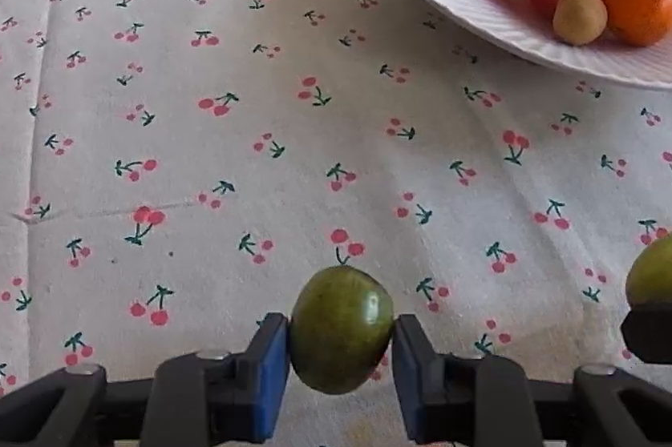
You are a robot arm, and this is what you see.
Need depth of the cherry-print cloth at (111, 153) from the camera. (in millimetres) 243 mm.
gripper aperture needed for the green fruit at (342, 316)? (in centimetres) 2.5 cm.
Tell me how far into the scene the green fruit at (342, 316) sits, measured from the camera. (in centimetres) 14.3 cm.
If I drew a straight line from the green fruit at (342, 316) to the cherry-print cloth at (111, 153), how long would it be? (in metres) 0.149 m.
